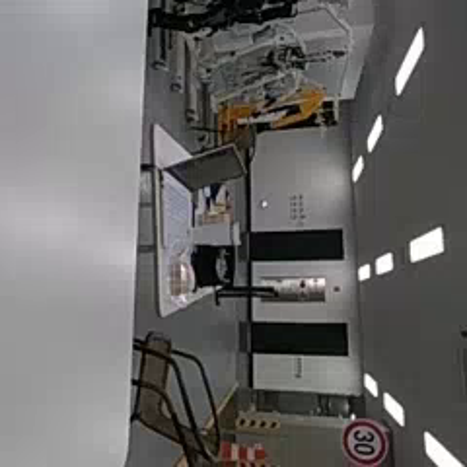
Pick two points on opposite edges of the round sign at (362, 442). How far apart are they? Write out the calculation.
Physical size ≈ 44.9 cm
Endpoints: (343, 442), (388, 442)
Size in pixels = 388 - 343 = 45 px
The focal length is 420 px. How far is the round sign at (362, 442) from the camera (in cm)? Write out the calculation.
Distance = focal length * physical size / size in pixels = 420 * 44.9 / 45 = 419.1 cm
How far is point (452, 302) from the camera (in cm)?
444.3
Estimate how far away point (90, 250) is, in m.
0.572
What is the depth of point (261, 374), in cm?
1063.8
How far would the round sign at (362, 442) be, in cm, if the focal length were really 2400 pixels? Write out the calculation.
Distance = focal length * physical size / size in pixels = 2400 * 44.9 / 45 = 2394.7 cm
